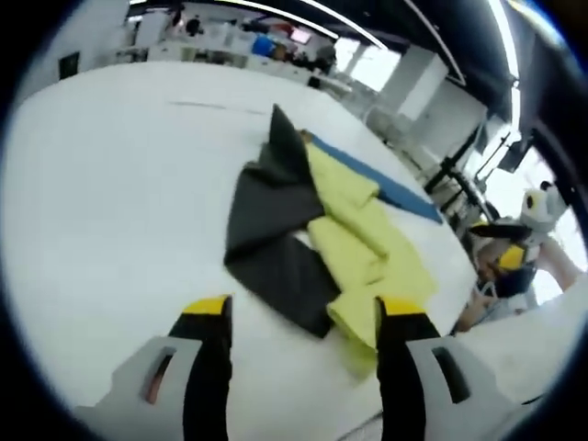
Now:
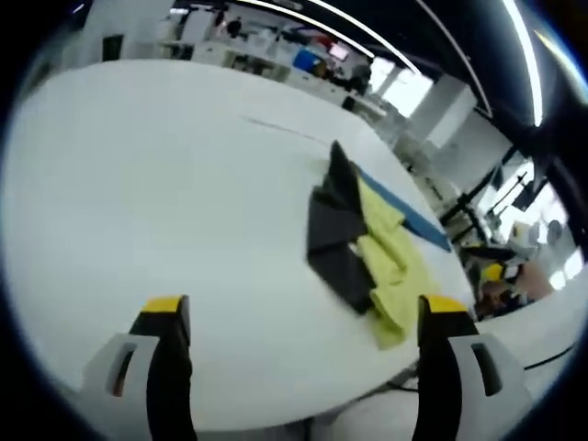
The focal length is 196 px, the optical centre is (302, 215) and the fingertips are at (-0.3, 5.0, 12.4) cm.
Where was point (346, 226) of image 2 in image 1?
[290, 208]
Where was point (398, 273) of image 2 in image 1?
[376, 265]
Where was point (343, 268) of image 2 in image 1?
[283, 273]
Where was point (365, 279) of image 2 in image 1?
[322, 285]
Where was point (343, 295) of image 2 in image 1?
[287, 314]
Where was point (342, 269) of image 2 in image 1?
[282, 275]
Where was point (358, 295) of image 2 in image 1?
[312, 311]
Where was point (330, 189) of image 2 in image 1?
[268, 162]
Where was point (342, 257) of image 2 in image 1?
[281, 256]
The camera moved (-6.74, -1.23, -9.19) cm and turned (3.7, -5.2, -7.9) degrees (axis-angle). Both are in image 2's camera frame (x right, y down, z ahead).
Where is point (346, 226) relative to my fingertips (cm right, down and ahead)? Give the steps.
Same point in image 1: (290, 208)
Lens distortion: small
With the camera's turn undone = (290, 208) rotated by (-3.7, 5.2, 7.9) degrees = (308, 220)
Parallax in x = 308 - 346 = -38 px
Pixels from centre = 308 - 302 = 6 px
Depth = (focal length · move right - pixels from centre · move ahead) / parallax = (196 · (-6.74) - 6 · (-9.19)) / (-38) = (-1321.04 - (-55.14)) / (-38) = -1265.9 / (-38) = 33.3 cm
Right of the camera ≈ 7.7 cm
Down from the camera ≈ 1.9 cm
From the fingertips = (right, down, depth) - fingertips = (7.7, 1.9, 33.3) - (-0.3, 5.0, 12.4) = (8.0, -3.1, 20.9) cm
Between the fingers? no
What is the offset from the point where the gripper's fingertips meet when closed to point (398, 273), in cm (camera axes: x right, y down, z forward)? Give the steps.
Same point in image 1: (376, 265)
Lens distortion: too large to triangulate
Depth ≈ 31.1 cm
Right of the camera ≈ 17.3 cm
Down from the camera ≈ 10.4 cm
From the fingertips = (right, down, depth) - fingertips = (17.3, 10.4, 31.1) - (-0.3, 5.0, 12.4) = (17.6, 5.4, 18.7) cm
Between the fingers? no
